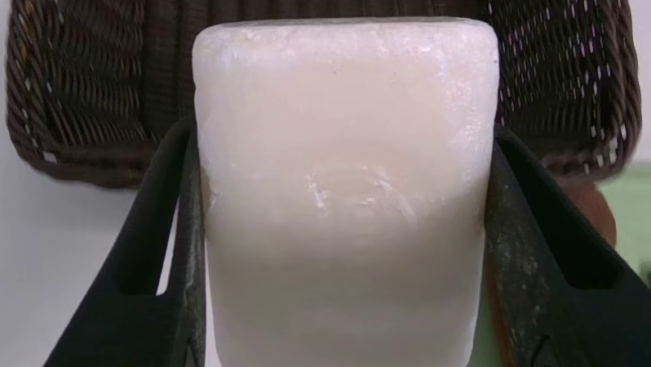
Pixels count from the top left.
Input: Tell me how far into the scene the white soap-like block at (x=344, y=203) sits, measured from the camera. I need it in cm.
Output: 11 cm.
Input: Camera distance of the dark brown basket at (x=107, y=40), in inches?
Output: 12 in.
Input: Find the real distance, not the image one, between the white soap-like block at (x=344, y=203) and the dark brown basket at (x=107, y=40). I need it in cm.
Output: 25 cm.
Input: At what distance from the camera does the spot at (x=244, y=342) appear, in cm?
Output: 13 cm.
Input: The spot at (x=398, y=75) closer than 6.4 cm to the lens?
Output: No.
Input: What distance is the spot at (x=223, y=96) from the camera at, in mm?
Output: 109 mm.
